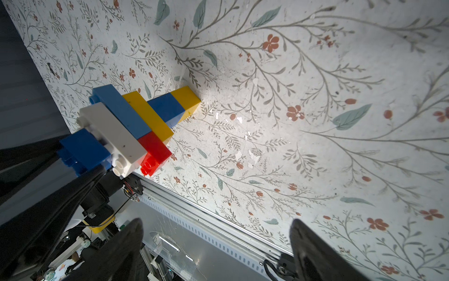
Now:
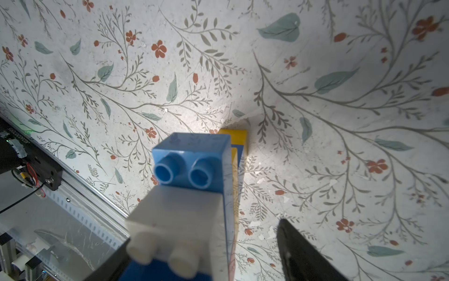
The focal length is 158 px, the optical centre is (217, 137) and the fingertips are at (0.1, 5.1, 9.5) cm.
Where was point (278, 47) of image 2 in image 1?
[166, 23]
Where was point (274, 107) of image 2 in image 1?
[188, 58]
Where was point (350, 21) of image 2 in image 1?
out of view
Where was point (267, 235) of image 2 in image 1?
[252, 161]
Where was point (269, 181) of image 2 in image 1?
[221, 112]
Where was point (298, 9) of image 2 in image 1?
out of view
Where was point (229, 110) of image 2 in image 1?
[173, 80]
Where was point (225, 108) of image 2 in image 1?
[170, 80]
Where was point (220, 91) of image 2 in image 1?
[162, 72]
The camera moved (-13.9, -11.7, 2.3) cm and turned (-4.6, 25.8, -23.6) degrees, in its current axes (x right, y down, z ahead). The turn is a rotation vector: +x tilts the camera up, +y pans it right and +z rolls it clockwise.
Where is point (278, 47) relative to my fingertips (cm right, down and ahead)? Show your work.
Match in image 1: (166, 23)
Lens distortion: small
Corrected for the turn = (166, 23) rotated by (4.6, -25.8, 23.6) degrees = (139, -57)
Parallax in x = 139 - 278 = -139 px
Pixels from centre = 139 - 217 = -78 px
Depth = (focal length · move right - pixels from centre · move ahead) / parallax = (158 · (-13.9) - (-78) · 2.3) / (-139) = (-2196.2 - (-179.4)) / (-139) = -2016.8 / (-139) = 14.5 cm
Right of the camera ≈ 5.6 cm
Down from the camera ≈ -7.7 cm
Offset = (right, down, depth) - fingertips = (5.6, -7.7, 14.5) - (0.1, 5.1, 9.5) = (5.5, -12.8, 5.0) cm
Would closing now pinch that exact spot? no
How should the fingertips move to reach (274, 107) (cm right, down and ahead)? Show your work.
Match in image 1: (188, 58)
Lens distortion: small
Corrected for the turn = (188, 58) rotated by (4.6, -25.8, 23.6) degrees = (149, 5)
Parallax in x = 149 - 274 = -125 px
Pixels from centre = 149 - 217 = -68 px
Depth = (focal length · move right - pixels from centre · move ahead) / parallax = (158 · (-13.9) - (-68) · 2.3) / (-125) = (-2196.2 - (-156.4)) / (-125) = -2039.8 / (-125) = 16.3 cm
Right of the camera ≈ 5.9 cm
Down from the camera ≈ -2.9 cm
Offset = (right, down, depth) - fingertips = (5.9, -2.9, 16.3) - (0.1, 5.1, 9.5) = (5.8, -8.0, 6.8) cm
Would closing now pinch that exact spot? no
